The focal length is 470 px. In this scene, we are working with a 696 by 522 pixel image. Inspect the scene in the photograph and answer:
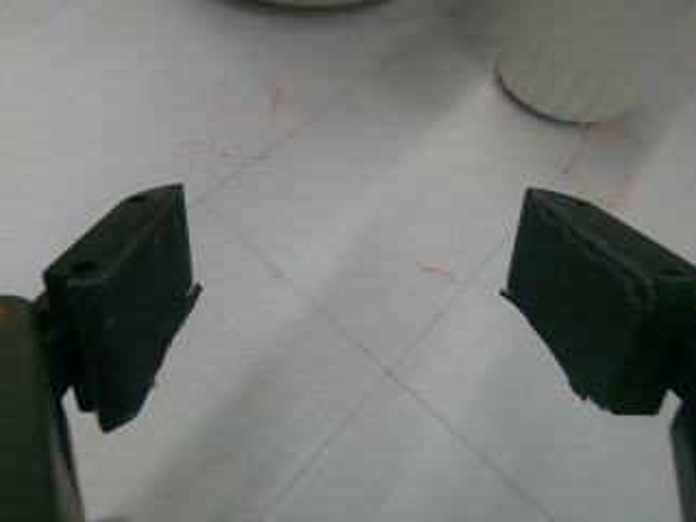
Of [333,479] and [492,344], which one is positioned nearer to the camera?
[333,479]

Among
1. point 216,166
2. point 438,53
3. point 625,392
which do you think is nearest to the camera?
point 625,392

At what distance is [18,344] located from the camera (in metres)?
0.07

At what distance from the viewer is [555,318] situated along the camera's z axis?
9.5 cm

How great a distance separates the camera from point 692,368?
0.07 meters

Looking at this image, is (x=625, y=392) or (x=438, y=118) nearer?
(x=625, y=392)

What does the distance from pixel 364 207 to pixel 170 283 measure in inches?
3.79

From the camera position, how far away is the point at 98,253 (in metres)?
0.08

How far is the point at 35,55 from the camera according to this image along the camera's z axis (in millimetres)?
201

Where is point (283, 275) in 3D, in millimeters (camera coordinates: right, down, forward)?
(-23, 5, 163)

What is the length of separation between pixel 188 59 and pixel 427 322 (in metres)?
0.16

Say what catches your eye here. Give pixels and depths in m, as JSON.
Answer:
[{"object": "cup", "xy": [577, 64], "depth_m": 0.185}]

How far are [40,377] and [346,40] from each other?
0.21 meters

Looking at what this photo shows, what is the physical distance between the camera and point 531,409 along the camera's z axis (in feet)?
0.49

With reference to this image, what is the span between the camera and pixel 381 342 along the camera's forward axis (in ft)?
0.51

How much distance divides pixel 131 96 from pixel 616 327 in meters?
0.20

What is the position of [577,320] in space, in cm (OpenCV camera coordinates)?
(4.1, 1.1, 8.8)

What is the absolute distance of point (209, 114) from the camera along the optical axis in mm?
196
